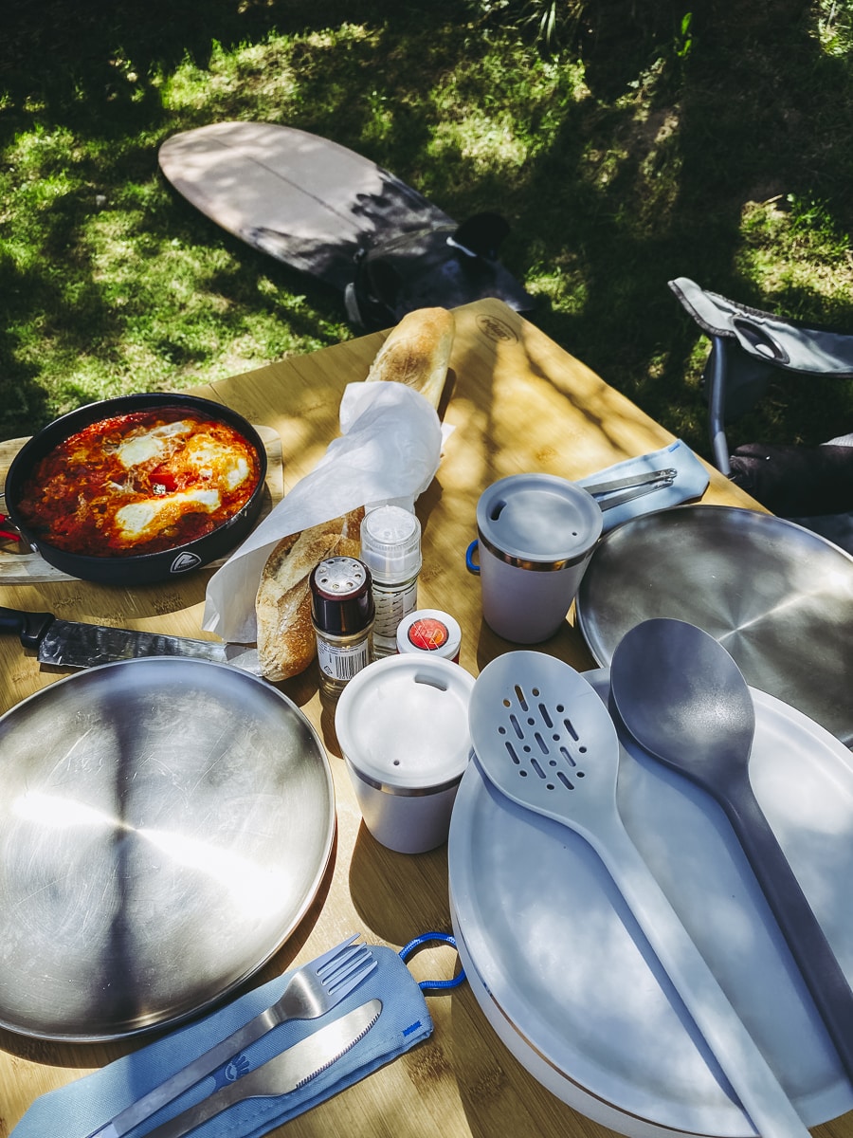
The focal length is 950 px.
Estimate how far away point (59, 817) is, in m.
0.68
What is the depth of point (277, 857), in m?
0.67
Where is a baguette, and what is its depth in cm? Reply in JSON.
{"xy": [334, 537], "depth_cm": 81.3}
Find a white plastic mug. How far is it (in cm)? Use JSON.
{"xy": [405, 745], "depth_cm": 62.5}
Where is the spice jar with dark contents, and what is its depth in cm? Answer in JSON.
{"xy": [341, 620], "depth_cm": 67.2}
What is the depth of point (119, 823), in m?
0.68
